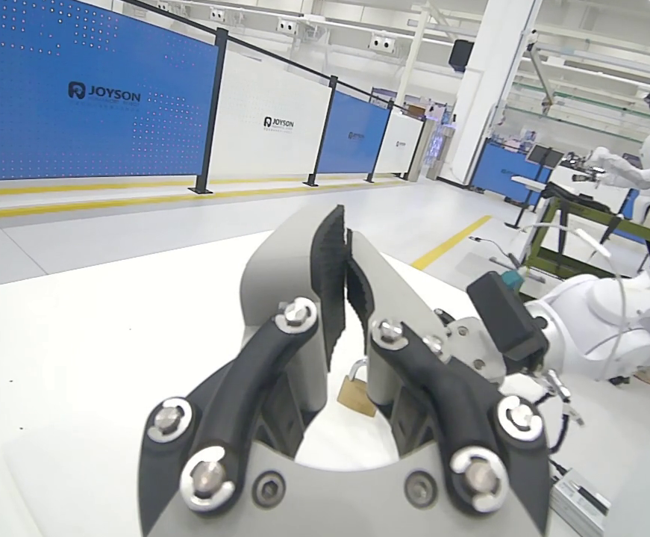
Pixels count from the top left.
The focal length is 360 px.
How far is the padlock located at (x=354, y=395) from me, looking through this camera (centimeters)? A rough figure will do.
40 cm

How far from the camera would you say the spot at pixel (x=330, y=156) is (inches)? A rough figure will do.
159 in

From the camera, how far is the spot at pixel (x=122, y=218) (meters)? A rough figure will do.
2.03 m

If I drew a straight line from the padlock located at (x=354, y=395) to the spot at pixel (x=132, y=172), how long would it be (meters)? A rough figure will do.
2.42 m

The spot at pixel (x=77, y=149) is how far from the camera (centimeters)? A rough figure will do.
201 cm

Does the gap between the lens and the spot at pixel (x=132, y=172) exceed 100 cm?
yes

